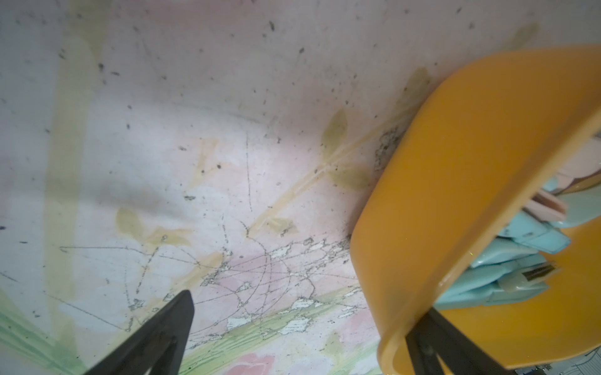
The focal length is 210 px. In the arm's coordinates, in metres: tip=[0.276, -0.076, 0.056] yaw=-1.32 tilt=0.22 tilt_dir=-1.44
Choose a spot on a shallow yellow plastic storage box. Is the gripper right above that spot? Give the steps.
Shallow yellow plastic storage box: at (512, 113)
Where the gripper would land: (282, 234)
Offset right in the picture: about 0.064 m
Offset up in the picture: about 0.077 m
Picture right, in the arm's axes = (cos(yaw), sin(yaw)) = (cos(-1.32), sin(-1.32)) = (0.248, -0.969)
Picture up, in the arm's axes = (-sin(yaw), cos(yaw)) = (0.969, 0.248)
Move = offset right * picture right + offset up * picture up = 0.064 * (0.248, -0.969) + 0.077 * (0.969, 0.248) = (0.090, -0.043) m
Goal = tip + move = (0.276, -0.076) + (0.090, -0.043) = (0.366, -0.119) m
Distance to move = sqrt(0.090^2 + (-0.043)^2) = 0.100 m
Lined up (within 0.02 m)? 0.100 >= 0.02, so no
